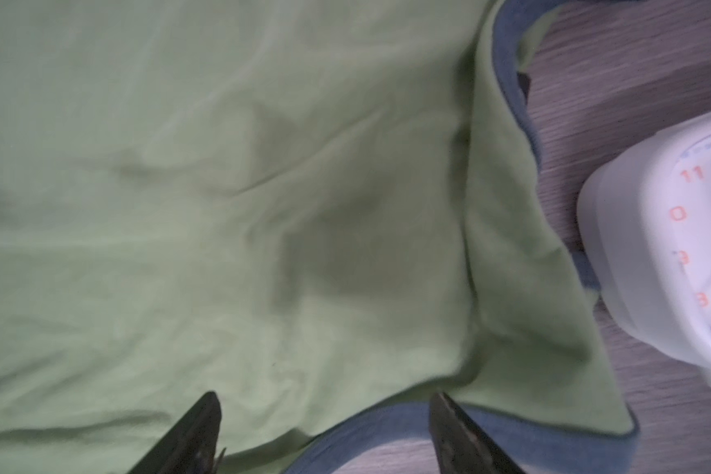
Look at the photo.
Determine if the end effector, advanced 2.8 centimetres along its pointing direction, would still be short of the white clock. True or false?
True
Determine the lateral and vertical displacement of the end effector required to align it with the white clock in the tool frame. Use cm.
right by 11.8, up by 5.5
